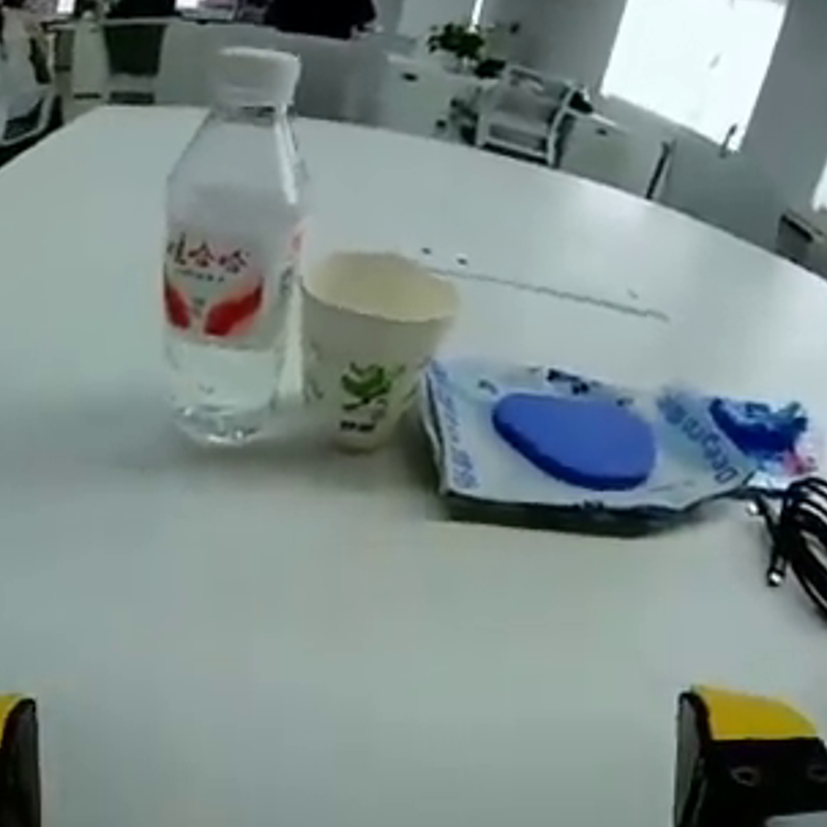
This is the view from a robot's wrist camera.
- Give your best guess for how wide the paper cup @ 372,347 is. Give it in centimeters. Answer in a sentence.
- From the image, the width of the paper cup @ 372,347 is estimated at 5.6 centimeters.
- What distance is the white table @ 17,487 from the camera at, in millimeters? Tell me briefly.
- The depth of the white table @ 17,487 is 227 millimeters.
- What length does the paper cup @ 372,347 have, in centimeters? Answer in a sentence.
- From one end to the other, the paper cup @ 372,347 is roughly 9.2 centimeters.
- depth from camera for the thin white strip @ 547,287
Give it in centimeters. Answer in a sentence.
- Relative to the camera, the thin white strip @ 547,287 sits at a depth of 49.7 centimeters.
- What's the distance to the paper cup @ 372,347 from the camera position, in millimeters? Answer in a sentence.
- The estimated depth of the paper cup @ 372,347 from the camera is 240 millimeters.
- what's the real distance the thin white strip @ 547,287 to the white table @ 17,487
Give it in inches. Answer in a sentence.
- The actual distance between the thin white strip @ 547,287 and the white table @ 17,487 is close to 17.9 inches.
